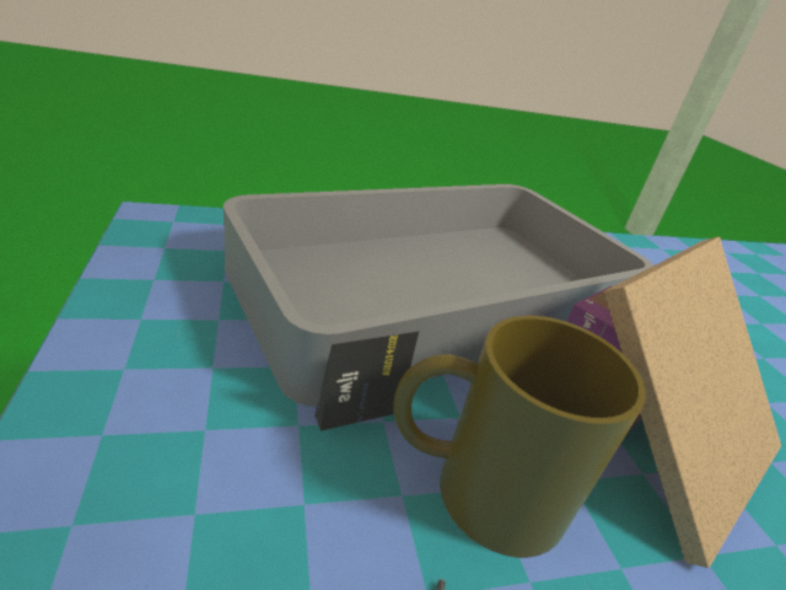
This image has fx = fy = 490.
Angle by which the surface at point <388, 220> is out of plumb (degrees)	0 degrees
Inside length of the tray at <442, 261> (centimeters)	33.2 cm
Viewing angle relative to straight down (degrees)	58 degrees
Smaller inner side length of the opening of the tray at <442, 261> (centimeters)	18.6 cm
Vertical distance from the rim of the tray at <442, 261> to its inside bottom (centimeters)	5.2 cm
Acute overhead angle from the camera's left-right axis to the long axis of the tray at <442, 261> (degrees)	29 degrees
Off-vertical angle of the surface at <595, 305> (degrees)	90 degrees
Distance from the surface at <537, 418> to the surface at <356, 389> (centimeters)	12.1 cm
